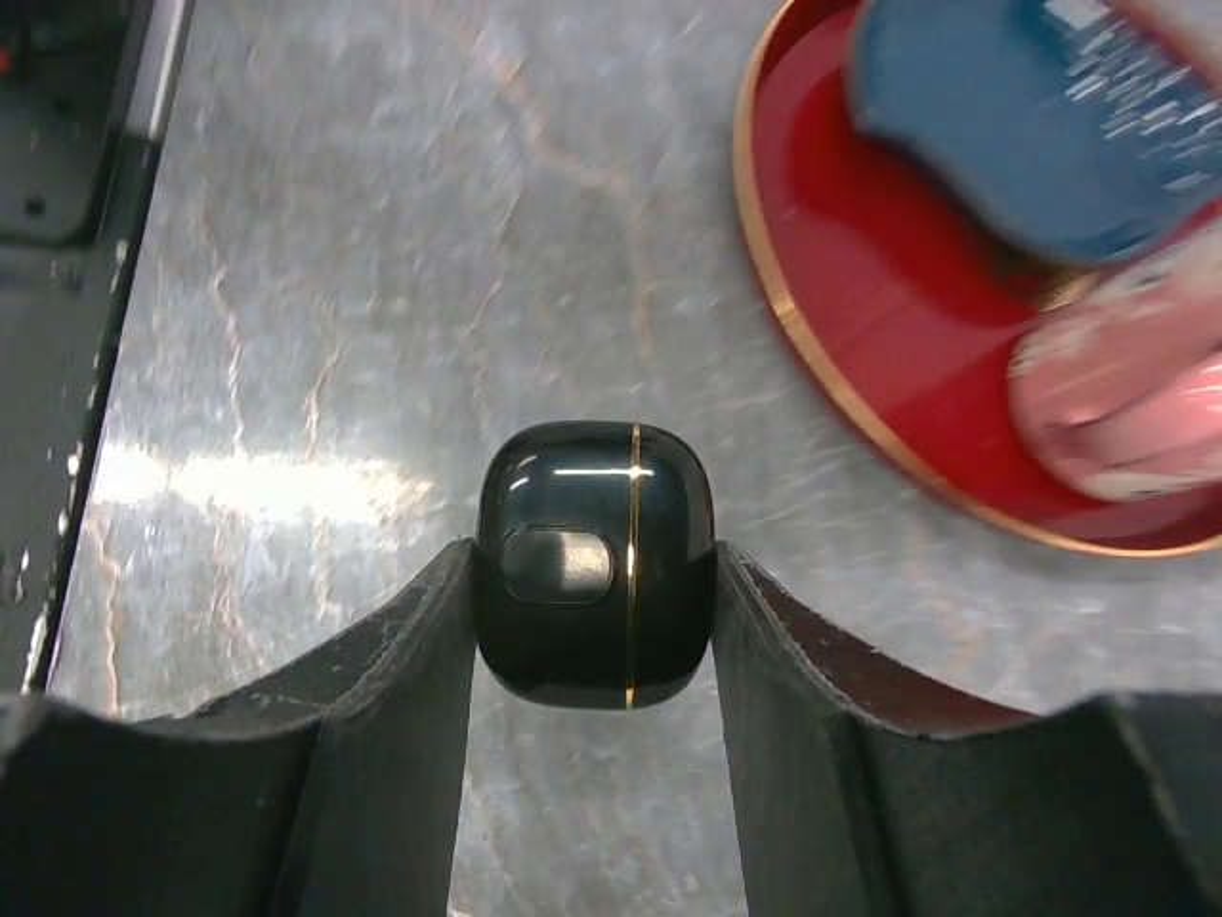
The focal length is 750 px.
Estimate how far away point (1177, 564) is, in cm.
31.7
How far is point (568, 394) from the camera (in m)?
0.28
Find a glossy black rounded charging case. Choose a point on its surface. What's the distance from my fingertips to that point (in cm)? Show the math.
Where the fingertips would meet: at (597, 564), depth ≈ 14.9 cm
Glossy black rounded charging case: at (594, 564), depth ≈ 12.8 cm
Ahead = object depth - fingertip depth = 12.8 - 14.9 = -2.1 cm
Right of the fingertips ≈ 0.0 cm
Down from the fingertips ≈ -0.3 cm
Straight-line distance = √(ahead² + right² + down²) = √((-2.1)² + 0.0² + (-0.3)²) = 2.1 cm
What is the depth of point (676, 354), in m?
0.29
